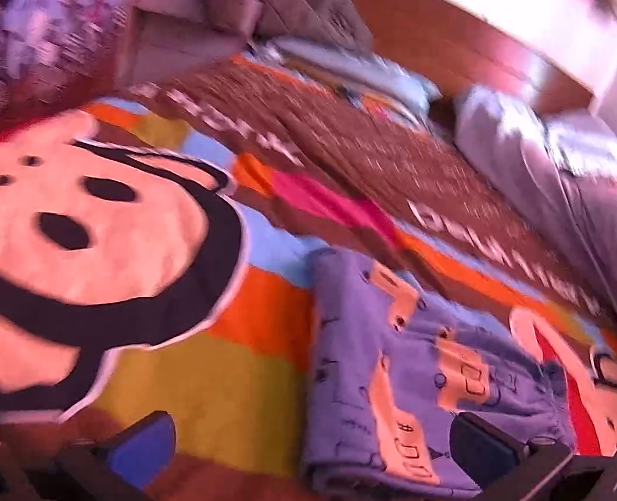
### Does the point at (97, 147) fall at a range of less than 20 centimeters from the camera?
no

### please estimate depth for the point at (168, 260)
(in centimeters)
approx. 27.3 centimeters

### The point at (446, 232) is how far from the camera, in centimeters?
approx. 58.9 centimeters

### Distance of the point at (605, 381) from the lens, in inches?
approx. 16.5 inches

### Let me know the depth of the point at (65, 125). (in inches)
approx. 14.3 inches

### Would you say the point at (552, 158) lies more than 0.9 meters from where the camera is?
yes

